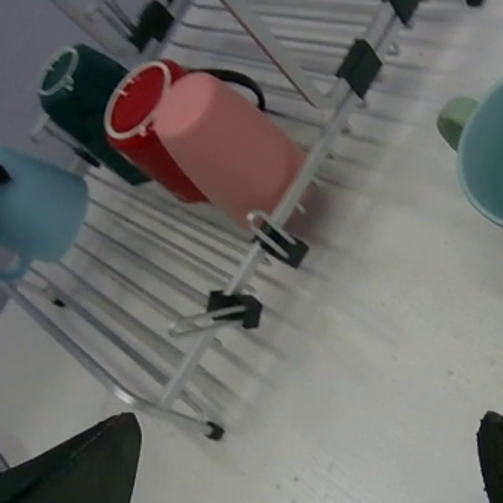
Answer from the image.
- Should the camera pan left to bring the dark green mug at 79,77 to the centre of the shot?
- yes
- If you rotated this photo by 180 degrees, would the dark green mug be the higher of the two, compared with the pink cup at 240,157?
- no
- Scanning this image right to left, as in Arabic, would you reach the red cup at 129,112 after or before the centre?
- after
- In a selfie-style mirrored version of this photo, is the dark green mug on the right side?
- yes
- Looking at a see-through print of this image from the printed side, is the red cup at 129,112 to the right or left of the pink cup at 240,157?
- left
